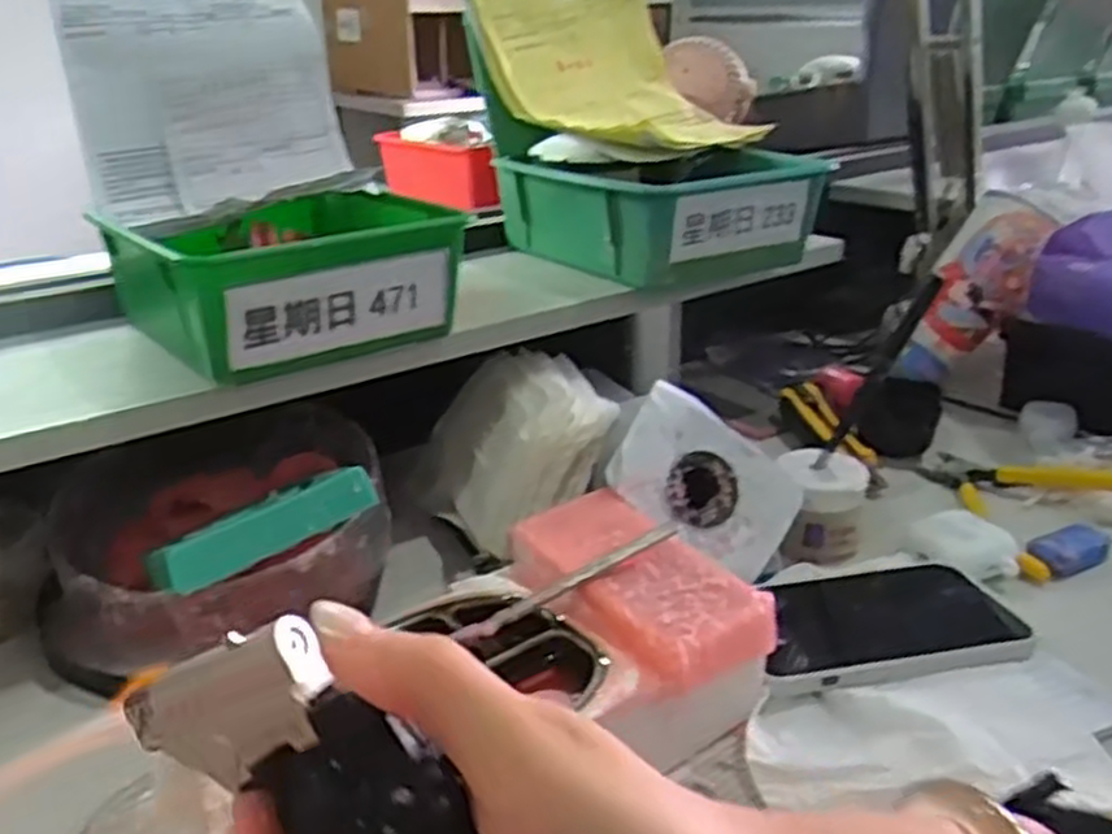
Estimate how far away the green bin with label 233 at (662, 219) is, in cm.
66.1
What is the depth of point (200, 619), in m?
0.499
